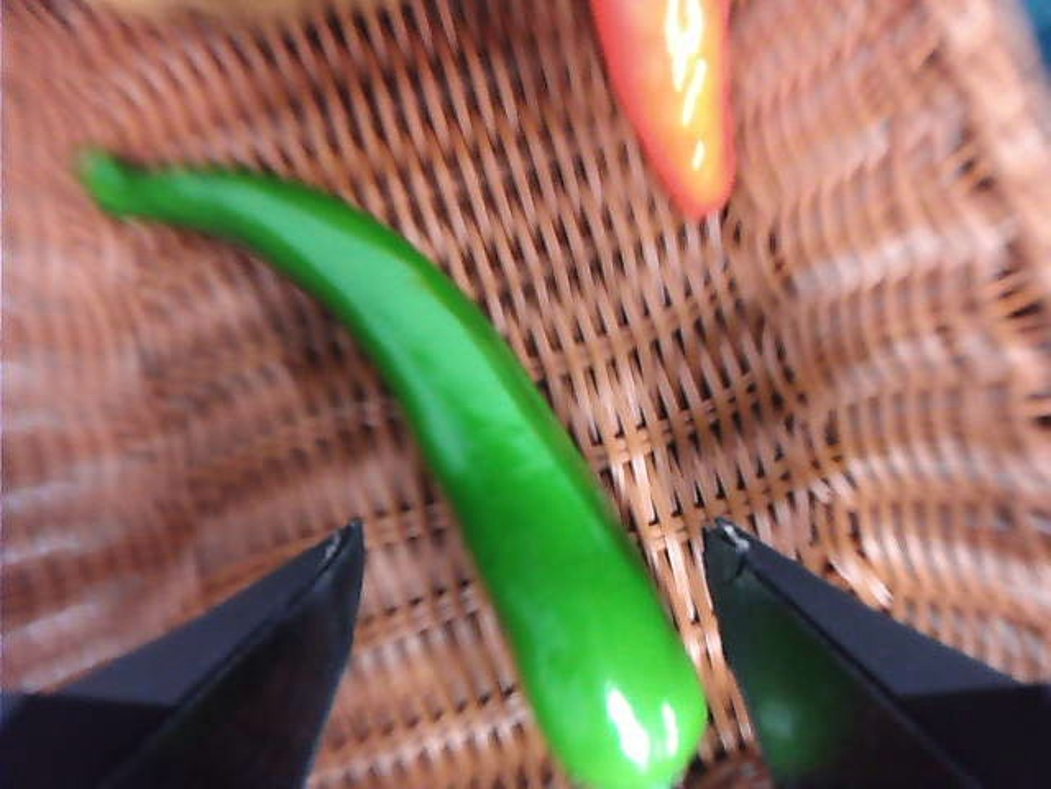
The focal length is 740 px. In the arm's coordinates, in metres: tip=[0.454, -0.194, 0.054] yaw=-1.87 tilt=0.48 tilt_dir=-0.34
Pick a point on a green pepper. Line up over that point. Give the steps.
Green pepper: pixel (608, 673)
Going straight down, the gripper lands at: (537, 546)
Error right in the image ≈ 0.012 m
Error up in the image ≈ -0.021 m
Image right, in the arm's axes = (cos(yaw), sin(yaw)) = (cos(-1.87), sin(-1.87)) = (-0.295, -0.956)
Image up, in the arm's axes = (-sin(yaw), cos(yaw)) = (0.956, -0.295)
Move = error right * image right + error up * image up = 0.012 * (-0.295, -0.956) + (-0.021) * (0.956, -0.295) = (-0.024, -0.005) m
Target = tip + move = (0.454, -0.194) + (-0.024, -0.005) = (0.430, -0.199) m
Distance to move = sqrt((-0.024)^2 + (-0.005)^2) = 0.025 m
Lined up before the move (within 0.02 m)? 0.025 >= 0.02, so no
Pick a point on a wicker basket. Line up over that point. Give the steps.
Wicker basket: pixel (815, 365)
Going straight down, the gripper lands at: (537, 546)
Error right in the image ≈ 0.060 m
Error up in the image ≈ 0.036 m
Image right, in the arm's axes = (cos(yaw), sin(yaw)) = (cos(-1.87), sin(-1.87)) = (-0.295, -0.956)
Image up, in the arm's axes = (-sin(yaw), cos(yaw)) = (0.956, -0.295)
Move = error right * image right + error up * image up = 0.060 * (-0.295, -0.956) + 0.036 * (0.956, -0.295) = (0.017, -0.068) m
Target = tip + move = (0.454, -0.194) + (0.017, -0.068) = (0.471, -0.262) m
Distance to move = sqrt(0.017^2 + (-0.068)^2) = 0.070 m
Lined up before the move (within 0.02 m)? 0.070 >= 0.02, so no
